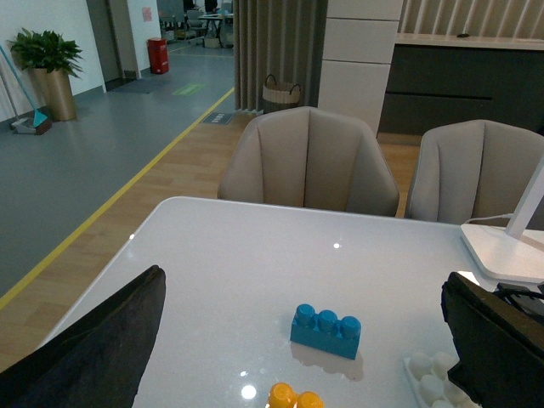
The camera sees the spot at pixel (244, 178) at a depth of 90.6 cm.
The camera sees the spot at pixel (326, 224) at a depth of 77.8 cm.
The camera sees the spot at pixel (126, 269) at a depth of 62.4 cm.
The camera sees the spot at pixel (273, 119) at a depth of 87.7 cm.
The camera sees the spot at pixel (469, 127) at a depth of 81.5 cm.
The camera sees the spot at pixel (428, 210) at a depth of 81.3 cm.
